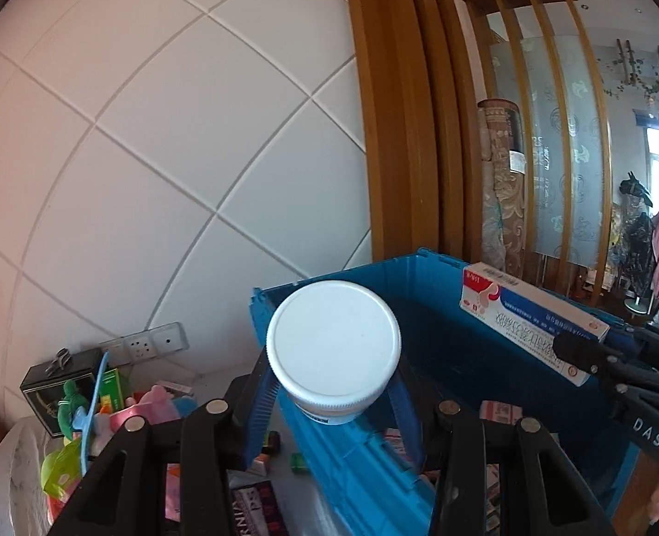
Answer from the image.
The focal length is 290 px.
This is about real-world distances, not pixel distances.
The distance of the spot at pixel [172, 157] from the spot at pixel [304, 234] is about 40.8 centimetres.
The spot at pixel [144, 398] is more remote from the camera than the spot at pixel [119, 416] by 7.0 centimetres.
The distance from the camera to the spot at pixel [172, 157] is 55.5 centimetres.
